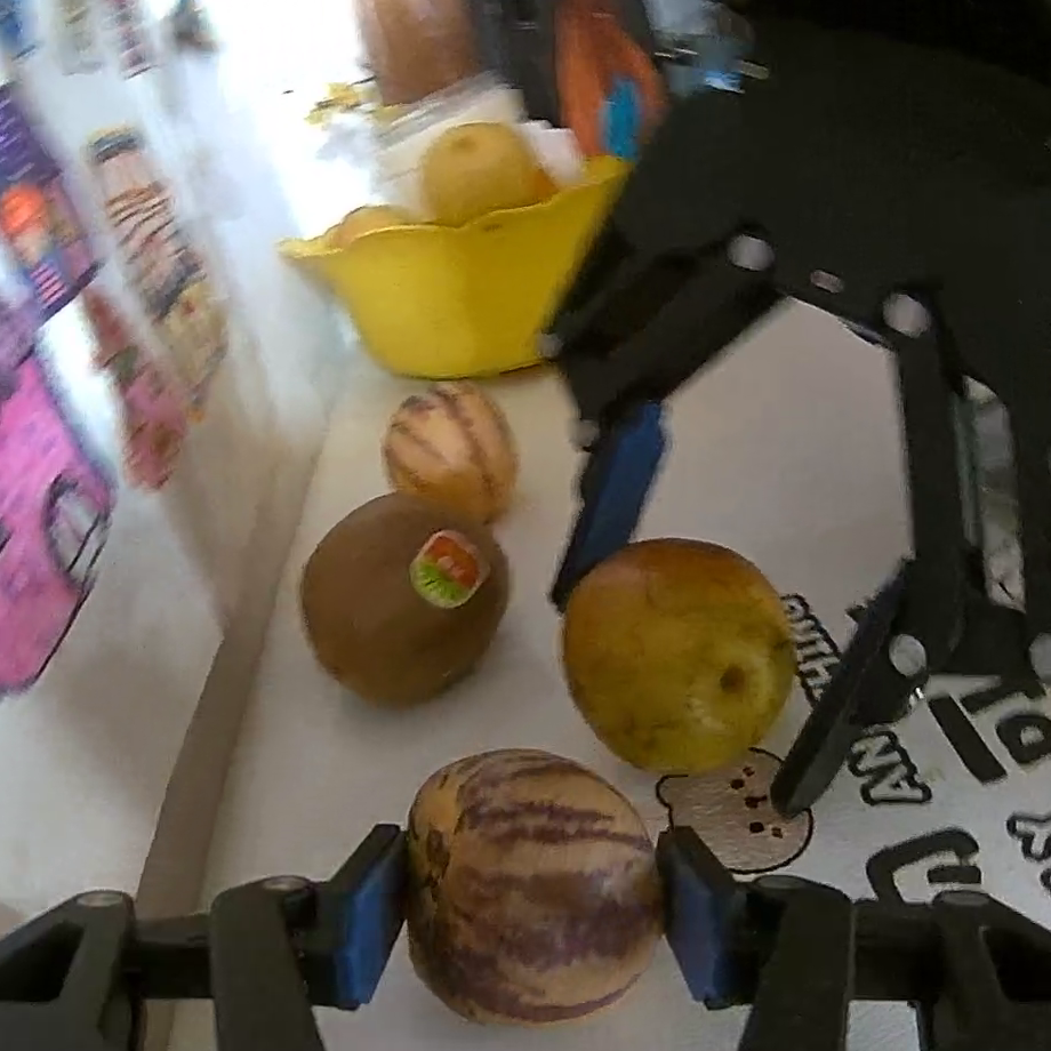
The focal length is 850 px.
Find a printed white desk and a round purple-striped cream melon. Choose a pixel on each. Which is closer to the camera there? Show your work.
Printed white desk: pixel (1000, 851), depth ≈ 15.5 cm
Round purple-striped cream melon: pixel (529, 885), depth ≈ 12.9 cm
Comparison: 12.9 < 15.5
Closer to the camera: round purple-striped cream melon
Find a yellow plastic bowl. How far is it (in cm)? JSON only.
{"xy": [460, 291], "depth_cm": 38.8}
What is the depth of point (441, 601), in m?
0.219
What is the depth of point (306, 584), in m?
0.227
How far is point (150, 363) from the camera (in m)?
0.216
